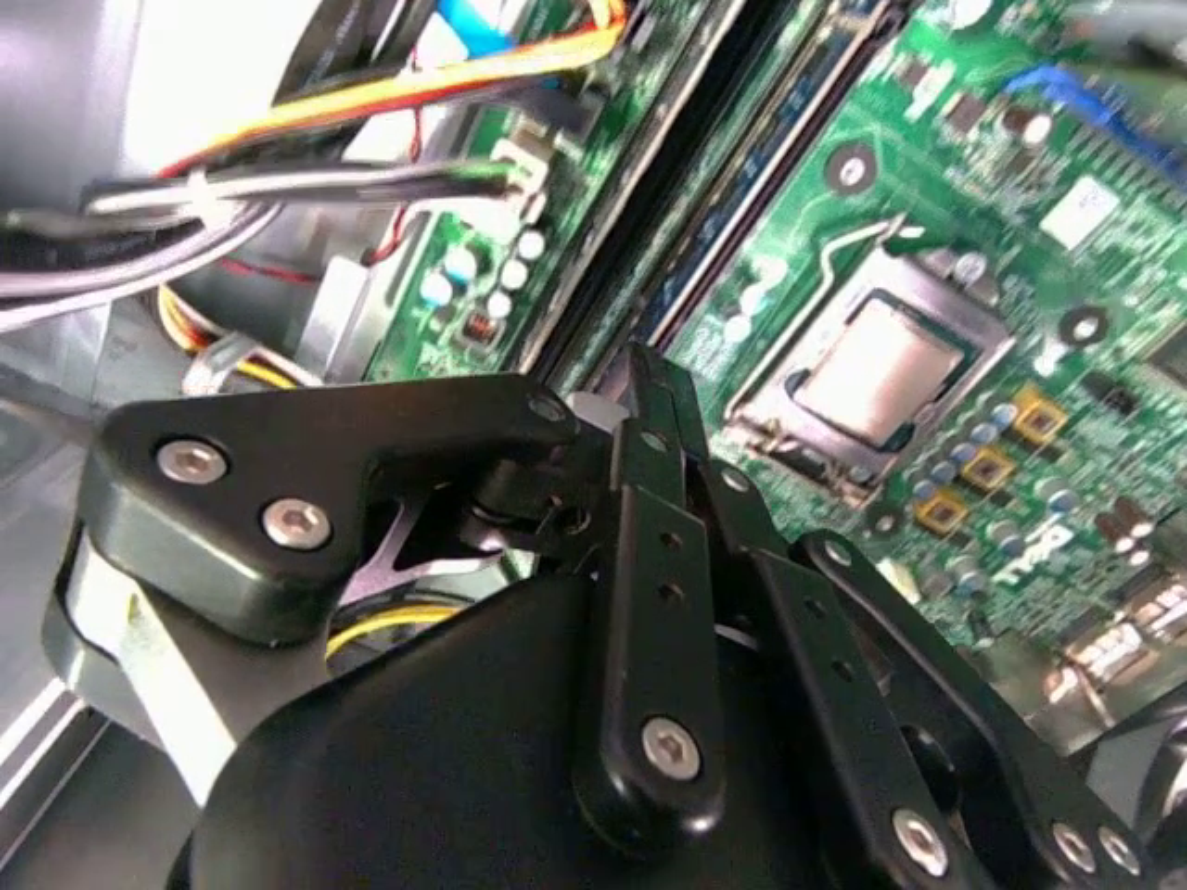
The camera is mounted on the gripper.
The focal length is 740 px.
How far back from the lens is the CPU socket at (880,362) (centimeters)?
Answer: Around 18.9 centimeters.
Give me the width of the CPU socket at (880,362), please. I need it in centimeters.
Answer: Around 6.3 centimeters.
